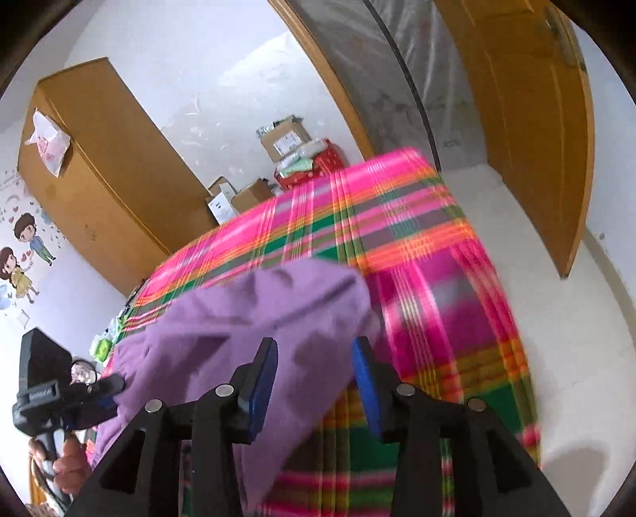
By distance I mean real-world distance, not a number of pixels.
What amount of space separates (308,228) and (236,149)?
1.141m

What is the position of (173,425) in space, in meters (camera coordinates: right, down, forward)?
(-0.048, 0.049, 0.061)

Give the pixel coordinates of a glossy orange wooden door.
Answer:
(529, 119)

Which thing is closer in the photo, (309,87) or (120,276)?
(309,87)

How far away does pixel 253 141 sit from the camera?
1.142 m

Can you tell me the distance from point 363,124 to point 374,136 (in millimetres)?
196

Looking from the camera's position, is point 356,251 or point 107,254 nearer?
point 356,251

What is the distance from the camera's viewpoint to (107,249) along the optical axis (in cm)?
103.4

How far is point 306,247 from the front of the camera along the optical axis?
327mm

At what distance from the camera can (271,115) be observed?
1.024 m

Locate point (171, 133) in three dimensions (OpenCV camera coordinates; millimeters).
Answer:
(-864, -876, 1080)

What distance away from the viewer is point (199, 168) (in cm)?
127.3

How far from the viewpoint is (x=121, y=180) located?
0.811 metres

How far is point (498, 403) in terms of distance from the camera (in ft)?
0.365

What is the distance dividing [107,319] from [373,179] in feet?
6.128

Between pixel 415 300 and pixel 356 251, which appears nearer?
pixel 415 300

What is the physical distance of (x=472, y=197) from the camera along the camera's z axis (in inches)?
45.81

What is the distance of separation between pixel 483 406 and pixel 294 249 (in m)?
0.301
